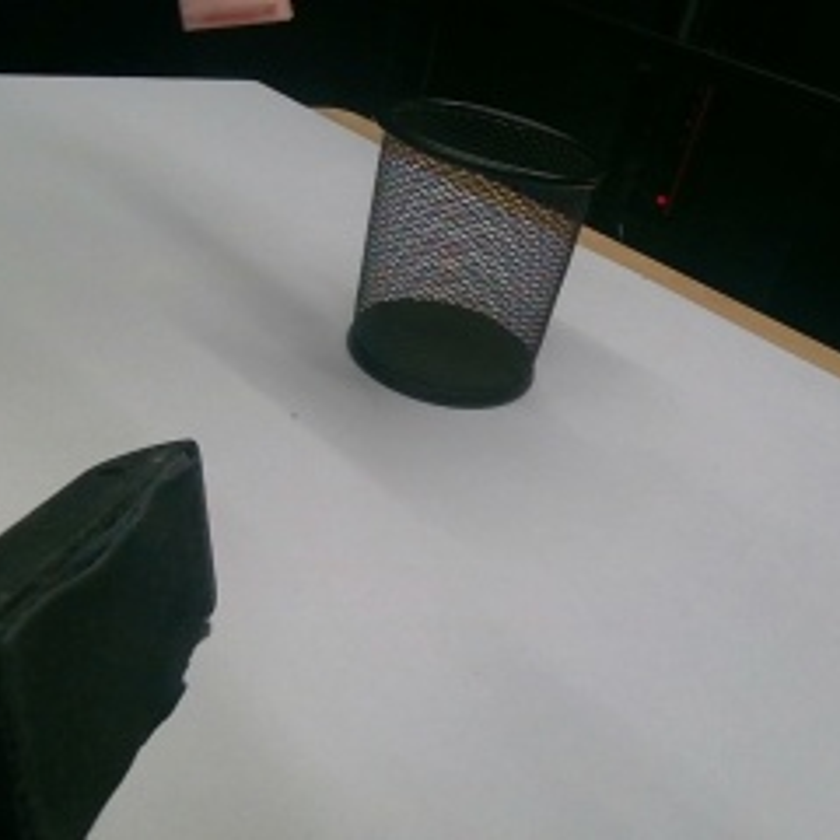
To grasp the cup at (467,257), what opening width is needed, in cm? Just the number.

7.6

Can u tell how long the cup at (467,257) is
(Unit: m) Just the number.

0.127

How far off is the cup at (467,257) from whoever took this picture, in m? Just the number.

0.273

